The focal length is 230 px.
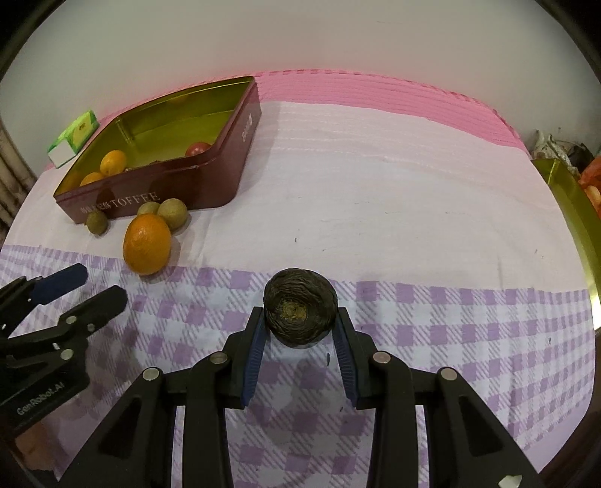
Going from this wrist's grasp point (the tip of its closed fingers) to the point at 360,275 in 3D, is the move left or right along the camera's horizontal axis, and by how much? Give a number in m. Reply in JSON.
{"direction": "right", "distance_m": 0.037}

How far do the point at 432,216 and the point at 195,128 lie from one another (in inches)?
11.17

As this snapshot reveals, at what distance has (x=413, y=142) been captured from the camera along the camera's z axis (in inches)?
8.30

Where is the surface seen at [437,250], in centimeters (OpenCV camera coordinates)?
(10.1, -0.4, 14.6)

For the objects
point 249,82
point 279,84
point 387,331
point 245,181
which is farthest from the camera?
point 279,84

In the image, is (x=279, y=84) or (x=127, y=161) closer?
(x=127, y=161)

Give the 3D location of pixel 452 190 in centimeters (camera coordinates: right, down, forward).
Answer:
(14.3, -6.0, 17.4)

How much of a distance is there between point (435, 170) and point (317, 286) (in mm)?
177

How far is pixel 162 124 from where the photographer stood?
0.853 feet

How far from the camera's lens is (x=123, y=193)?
0.495 feet

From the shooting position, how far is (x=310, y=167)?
0.624 feet

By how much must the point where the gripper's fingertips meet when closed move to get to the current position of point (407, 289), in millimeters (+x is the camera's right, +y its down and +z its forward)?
(67, -15, 4)

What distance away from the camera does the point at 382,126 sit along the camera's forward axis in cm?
22.5

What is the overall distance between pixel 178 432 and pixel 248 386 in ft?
0.268

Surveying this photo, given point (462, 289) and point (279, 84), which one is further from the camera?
point (279, 84)

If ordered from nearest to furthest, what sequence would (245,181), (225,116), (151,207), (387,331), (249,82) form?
(387,331) < (151,207) < (245,181) < (249,82) < (225,116)

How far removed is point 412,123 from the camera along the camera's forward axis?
233mm

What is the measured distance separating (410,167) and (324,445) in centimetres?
22.8

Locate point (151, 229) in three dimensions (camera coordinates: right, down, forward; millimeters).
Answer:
(-92, -17, 124)

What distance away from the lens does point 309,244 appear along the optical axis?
15.3 centimetres

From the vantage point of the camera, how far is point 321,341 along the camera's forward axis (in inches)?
4.81

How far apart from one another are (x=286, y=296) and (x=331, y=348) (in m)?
0.041

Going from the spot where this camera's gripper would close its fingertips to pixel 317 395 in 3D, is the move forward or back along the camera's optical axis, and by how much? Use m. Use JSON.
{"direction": "back", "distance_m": 0.022}

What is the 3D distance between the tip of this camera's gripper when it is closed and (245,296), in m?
0.036

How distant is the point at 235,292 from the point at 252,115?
0.179m

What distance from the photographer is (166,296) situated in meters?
0.138

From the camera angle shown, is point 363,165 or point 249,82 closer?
point 363,165
